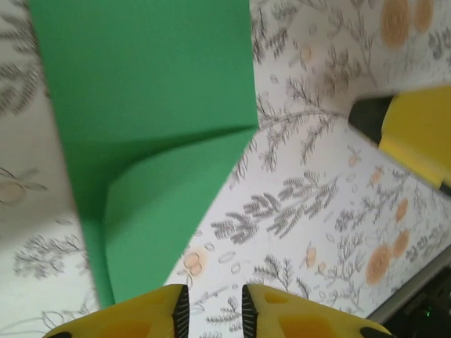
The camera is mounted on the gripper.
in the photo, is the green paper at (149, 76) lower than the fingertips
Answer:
no
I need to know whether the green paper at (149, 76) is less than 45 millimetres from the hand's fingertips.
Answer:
no
